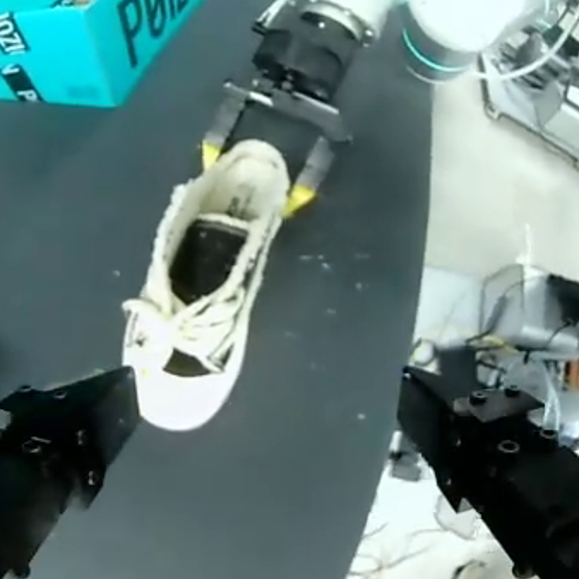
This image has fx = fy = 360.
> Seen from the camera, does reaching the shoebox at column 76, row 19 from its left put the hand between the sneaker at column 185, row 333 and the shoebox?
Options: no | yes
no
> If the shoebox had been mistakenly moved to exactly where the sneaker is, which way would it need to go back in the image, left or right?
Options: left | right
left
